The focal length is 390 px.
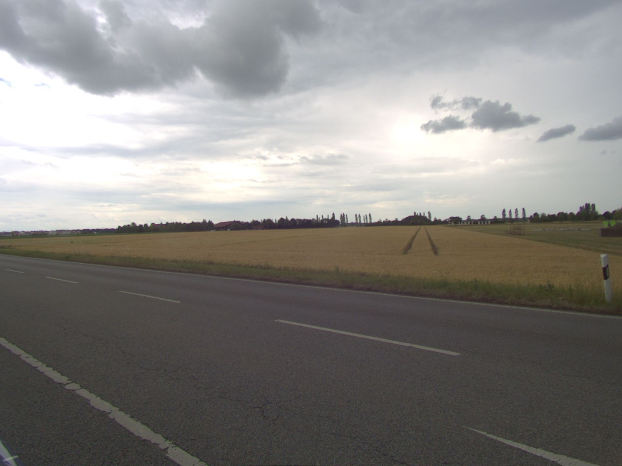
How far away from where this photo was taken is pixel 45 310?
7.59 metres

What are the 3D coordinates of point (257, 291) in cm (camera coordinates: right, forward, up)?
(-140, 1010, -150)

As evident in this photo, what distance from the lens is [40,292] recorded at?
993 cm

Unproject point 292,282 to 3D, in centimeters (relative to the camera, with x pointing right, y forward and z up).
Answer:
(-57, 1191, -149)

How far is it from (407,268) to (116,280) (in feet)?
36.1

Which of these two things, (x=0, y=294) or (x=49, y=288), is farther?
(x=49, y=288)

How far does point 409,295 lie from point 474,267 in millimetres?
7826

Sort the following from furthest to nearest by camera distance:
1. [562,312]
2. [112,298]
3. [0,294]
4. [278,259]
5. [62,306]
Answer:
[278,259]
[0,294]
[112,298]
[62,306]
[562,312]

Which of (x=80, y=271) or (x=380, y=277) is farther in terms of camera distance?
(x=80, y=271)

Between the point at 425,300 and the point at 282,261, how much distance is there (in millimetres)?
12290

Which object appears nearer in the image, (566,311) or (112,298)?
(566,311)

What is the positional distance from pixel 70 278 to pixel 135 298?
6.54 metres

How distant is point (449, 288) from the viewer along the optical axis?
9.73 meters

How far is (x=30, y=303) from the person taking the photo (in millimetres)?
8342

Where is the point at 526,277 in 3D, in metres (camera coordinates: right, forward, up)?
(7.16, 13.39, -1.44)

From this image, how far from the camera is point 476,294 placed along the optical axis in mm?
8985

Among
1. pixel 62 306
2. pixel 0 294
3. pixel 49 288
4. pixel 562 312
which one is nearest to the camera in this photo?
pixel 562 312

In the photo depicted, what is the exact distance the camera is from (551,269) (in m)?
15.0

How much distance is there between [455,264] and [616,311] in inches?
394

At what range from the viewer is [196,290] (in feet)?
34.3

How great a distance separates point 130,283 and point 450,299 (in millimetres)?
9481

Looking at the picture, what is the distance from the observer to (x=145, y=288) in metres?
11.0

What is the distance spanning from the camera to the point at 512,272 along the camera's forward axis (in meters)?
14.5
